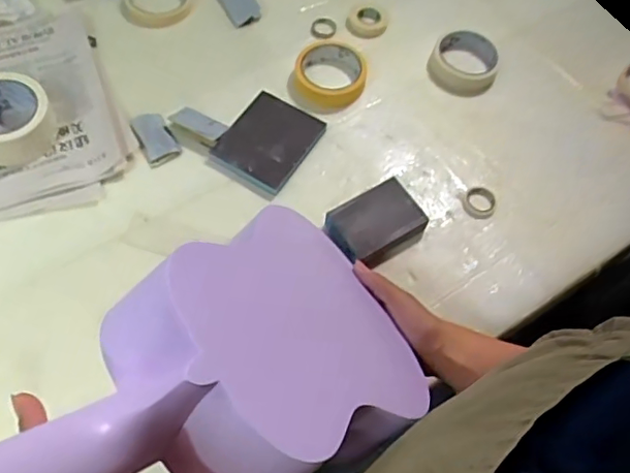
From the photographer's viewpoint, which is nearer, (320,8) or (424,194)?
(424,194)

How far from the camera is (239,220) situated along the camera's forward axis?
2.294 ft

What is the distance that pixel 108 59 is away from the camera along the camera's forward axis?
79.3 centimetres

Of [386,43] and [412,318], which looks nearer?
[412,318]

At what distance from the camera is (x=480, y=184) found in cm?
71.1

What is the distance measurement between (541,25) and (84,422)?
0.799 meters

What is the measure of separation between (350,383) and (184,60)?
49.5cm

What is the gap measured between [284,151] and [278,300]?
264 millimetres

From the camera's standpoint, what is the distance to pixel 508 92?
0.775 m

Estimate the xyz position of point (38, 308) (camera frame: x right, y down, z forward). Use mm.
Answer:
(-284, 74, 625)

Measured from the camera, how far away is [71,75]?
2.478ft

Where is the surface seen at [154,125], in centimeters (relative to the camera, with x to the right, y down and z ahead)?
(-19.1, -13.2, 72.4)

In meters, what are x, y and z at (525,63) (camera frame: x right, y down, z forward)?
(0.281, -0.231, 0.814)

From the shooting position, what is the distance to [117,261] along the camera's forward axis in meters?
0.656

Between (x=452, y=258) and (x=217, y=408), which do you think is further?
(x=452, y=258)

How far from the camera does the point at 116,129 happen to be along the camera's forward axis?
0.724m

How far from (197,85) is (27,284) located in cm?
32.8

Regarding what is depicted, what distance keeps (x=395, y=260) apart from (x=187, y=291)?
362 millimetres

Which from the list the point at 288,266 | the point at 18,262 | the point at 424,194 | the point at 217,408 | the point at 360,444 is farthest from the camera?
the point at 424,194

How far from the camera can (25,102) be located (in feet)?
2.362

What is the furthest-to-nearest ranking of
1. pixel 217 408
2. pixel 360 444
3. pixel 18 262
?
pixel 18 262
pixel 360 444
pixel 217 408

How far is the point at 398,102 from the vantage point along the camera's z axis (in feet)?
2.477

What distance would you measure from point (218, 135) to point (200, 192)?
0.236 feet
